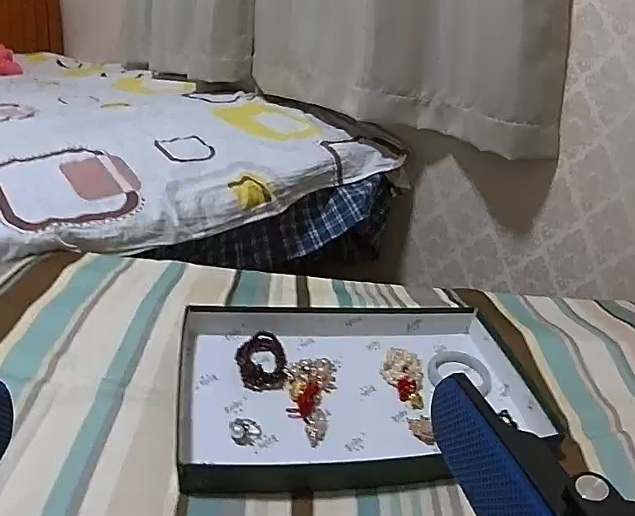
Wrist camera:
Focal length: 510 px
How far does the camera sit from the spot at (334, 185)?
1084 mm
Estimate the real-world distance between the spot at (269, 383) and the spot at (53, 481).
213 mm
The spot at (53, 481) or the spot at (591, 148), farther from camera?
the spot at (591, 148)
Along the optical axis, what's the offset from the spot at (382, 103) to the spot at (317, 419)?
-683 mm
